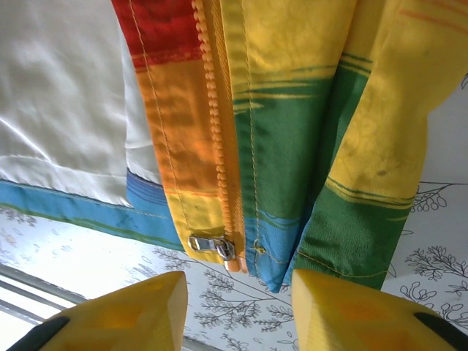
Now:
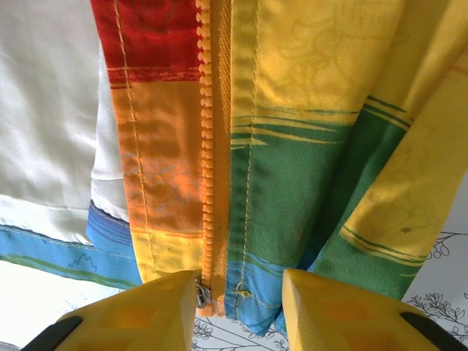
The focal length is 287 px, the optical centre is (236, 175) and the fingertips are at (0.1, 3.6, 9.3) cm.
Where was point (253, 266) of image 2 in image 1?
[264, 223]
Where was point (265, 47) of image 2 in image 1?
[250, 21]
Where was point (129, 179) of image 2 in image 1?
[158, 147]
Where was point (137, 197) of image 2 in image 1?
[165, 163]
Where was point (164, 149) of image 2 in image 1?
[181, 120]
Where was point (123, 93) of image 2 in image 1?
[145, 76]
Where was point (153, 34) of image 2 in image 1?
[162, 24]
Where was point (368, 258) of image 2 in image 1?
[354, 206]
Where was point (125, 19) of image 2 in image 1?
[139, 15]
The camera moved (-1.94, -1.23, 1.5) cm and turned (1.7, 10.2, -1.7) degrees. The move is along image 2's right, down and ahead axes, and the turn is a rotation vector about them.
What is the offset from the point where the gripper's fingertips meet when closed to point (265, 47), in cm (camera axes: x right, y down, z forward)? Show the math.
In image 1: (250, 21)
Lens distortion: small
With the camera's turn undone = (250, 21) rotated by (-1.7, -10.2, 1.7) degrees = (203, 31)
Parallax in x = 203 - 265 = -62 px
Pixels from centre = 203 - 236 = -33 px
Depth = (focal length × move right - pixels from centre × move ahead) / parallax = (287 × (-1.94) - (-33) × 1.5) / (-62) = (-556.78 - (-49.5)) / (-62) = -507.28 / (-62) = 8.2 cm
Right of the camera = (x - centre x) × depth / focal length = (265 - 236) × 8.2 / 287 = 0.8 cm
Down from the camera = (y - centre y) × depth / focal length = (47 - 175) × 8.2 / 287 = -3.7 cm
Offset = (right, down, depth) - fingertips = (0.8, -3.7, 8.2) - (0.1, 3.6, 9.3) = (0.7, -7.3, -1.1) cm
Between the fingers? no
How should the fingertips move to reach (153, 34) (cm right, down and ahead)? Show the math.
In image 1: (162, 24)
Lens distortion: small
With the camera's turn undone = (162, 24) rotated by (-1.7, -10.2, 1.7) degrees = (111, 23)
Parallax in x = 111 - 153 = -42 px
Pixels from centre = 111 - 236 = -125 px
Depth = (focal length × move right - pixels from centre × move ahead) / parallax = (287 × (-1.94) - (-125) × 1.5) / (-42) = (-556.78 - (-187.5)) / (-42) = -369.28 / (-42) = 8.8 cm
Right of the camera = (x - centre x) × depth / focal length = (153 - 236) × 8.8 / 287 = -2.5 cm
Down from the camera = (y - centre y) × depth / focal length = (34 - 175) × 8.8 / 287 = -4.3 cm
Offset = (right, down, depth) - fingertips = (-2.5, -4.3, 8.8) - (0.1, 3.6, 9.3) = (-2.6, -7.9, -0.5) cm
Between the fingers? no
